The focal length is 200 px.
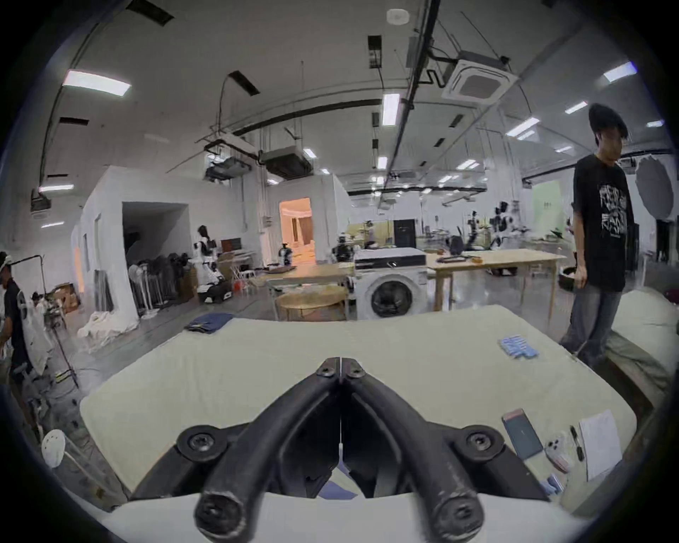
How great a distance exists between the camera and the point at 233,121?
14.991ft

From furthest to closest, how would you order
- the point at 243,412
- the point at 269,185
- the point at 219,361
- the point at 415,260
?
the point at 269,185 > the point at 415,260 > the point at 219,361 > the point at 243,412

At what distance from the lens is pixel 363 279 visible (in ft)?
5.157

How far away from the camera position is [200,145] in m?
5.323

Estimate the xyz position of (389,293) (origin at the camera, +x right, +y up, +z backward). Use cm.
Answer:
(40.8, -17.8, -160.8)

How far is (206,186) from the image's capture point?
4.545 meters

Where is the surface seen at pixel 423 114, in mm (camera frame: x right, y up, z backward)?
(3032, 5667, -5381)

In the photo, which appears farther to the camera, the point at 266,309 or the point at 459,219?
the point at 459,219

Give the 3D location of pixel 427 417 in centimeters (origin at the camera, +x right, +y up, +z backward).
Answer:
(24.0, -39.7, -42.1)

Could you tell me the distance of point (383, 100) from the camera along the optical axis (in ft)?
8.788

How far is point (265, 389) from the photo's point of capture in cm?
59.4

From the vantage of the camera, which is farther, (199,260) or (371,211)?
(371,211)

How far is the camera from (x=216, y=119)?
14.244 ft

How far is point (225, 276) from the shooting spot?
4451mm

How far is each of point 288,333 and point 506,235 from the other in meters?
4.431

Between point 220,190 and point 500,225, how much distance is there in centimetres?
734.6

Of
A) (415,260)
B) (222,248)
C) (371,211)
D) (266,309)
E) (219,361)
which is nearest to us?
(219,361)

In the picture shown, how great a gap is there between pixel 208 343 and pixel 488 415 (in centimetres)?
120.6

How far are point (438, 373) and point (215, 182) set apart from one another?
6.596 meters

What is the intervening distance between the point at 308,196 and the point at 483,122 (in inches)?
260.41

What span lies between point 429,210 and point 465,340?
325.02 inches

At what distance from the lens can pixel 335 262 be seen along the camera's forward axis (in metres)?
3.085

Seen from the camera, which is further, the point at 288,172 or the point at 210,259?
the point at 288,172
